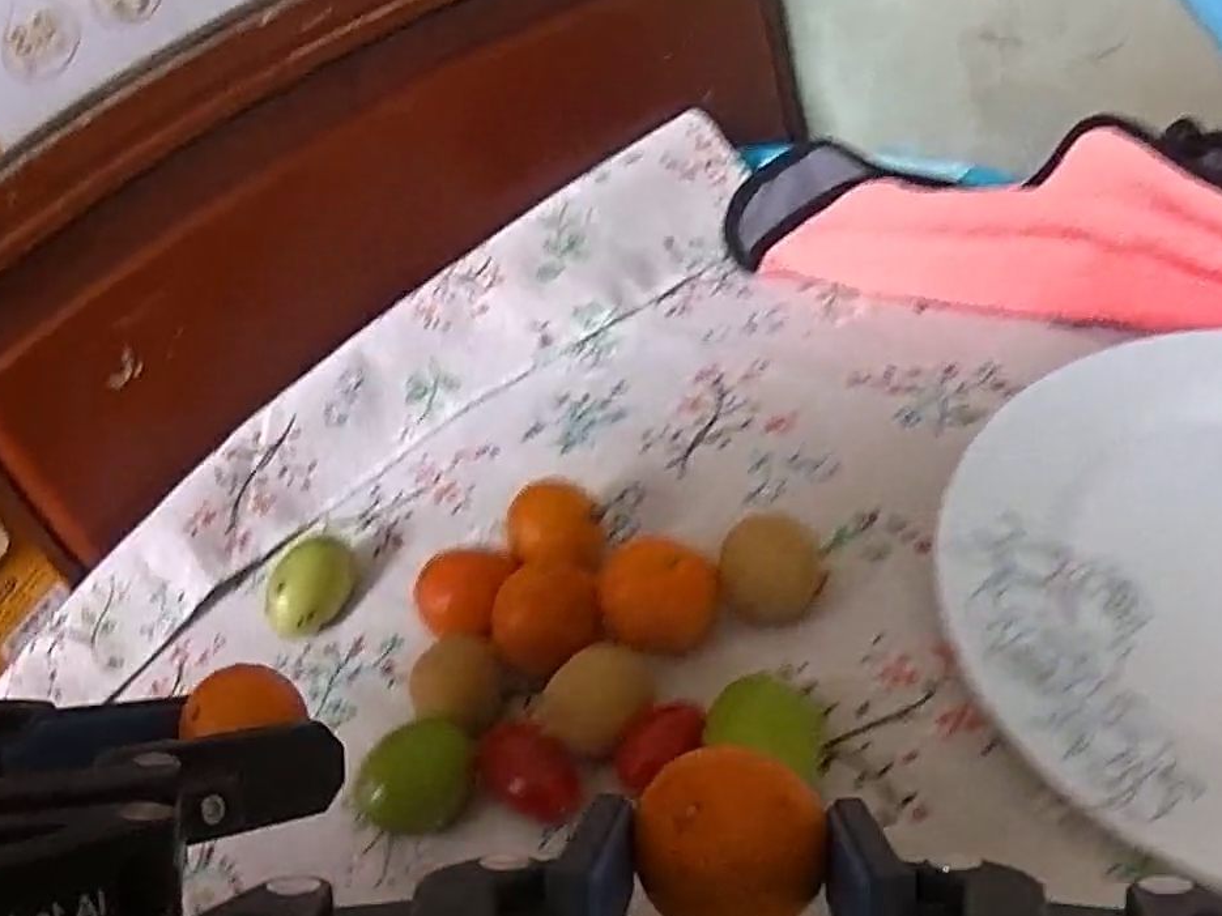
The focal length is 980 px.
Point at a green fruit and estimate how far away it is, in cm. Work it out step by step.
Pixel: (413, 783)
Edges: (412, 721), (412, 833)
Span in the image = 833 − 721 = 112 px
Actual span ≈ 2.9 cm
Depth = focal length × actual span ÷ span in the image = 980 × 2.9 ÷ 112 = 25.4 cm
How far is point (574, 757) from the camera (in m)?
0.240
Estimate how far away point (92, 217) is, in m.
0.286
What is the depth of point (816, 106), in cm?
51.3
